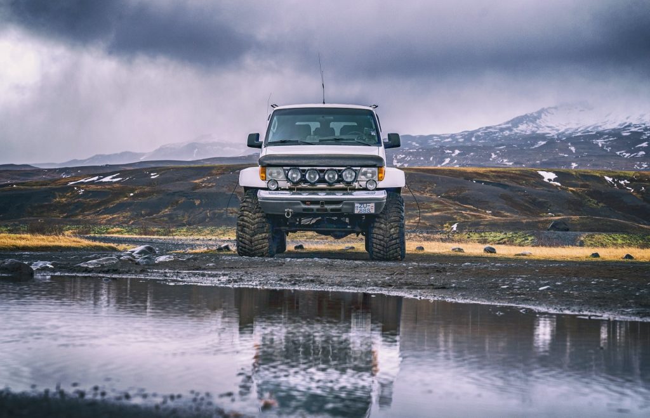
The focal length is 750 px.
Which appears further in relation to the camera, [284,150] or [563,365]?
[284,150]

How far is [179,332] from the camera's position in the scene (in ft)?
24.9

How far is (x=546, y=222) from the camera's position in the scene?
56.4m

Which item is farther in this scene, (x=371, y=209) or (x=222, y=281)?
(x=371, y=209)

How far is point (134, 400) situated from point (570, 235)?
41689 mm

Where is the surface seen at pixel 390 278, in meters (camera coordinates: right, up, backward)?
(1.25, -1.31, -14.17)

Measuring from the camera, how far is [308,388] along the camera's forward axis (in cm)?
513

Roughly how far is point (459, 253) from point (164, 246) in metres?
17.7

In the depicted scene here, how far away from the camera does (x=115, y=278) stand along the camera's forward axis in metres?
14.4

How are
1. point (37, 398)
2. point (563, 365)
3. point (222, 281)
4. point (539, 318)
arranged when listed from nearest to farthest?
point (37, 398) < point (563, 365) < point (539, 318) < point (222, 281)

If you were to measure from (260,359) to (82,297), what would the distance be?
5.51 meters

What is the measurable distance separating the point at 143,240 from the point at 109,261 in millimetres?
31595

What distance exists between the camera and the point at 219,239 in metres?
51.0

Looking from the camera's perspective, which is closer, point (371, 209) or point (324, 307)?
point (324, 307)

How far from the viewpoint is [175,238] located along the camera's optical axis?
5234 cm

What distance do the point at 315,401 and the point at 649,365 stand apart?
3.09 m

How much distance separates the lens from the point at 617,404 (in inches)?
190

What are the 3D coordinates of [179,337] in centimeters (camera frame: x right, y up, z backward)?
(-141, -126, -728)

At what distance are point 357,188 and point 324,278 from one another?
11.0 ft

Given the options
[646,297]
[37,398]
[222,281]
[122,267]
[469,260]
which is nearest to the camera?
[37,398]

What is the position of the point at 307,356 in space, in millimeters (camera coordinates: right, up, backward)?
(-149, -1256, -6367)

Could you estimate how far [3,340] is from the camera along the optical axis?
694 centimetres

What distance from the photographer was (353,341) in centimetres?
725
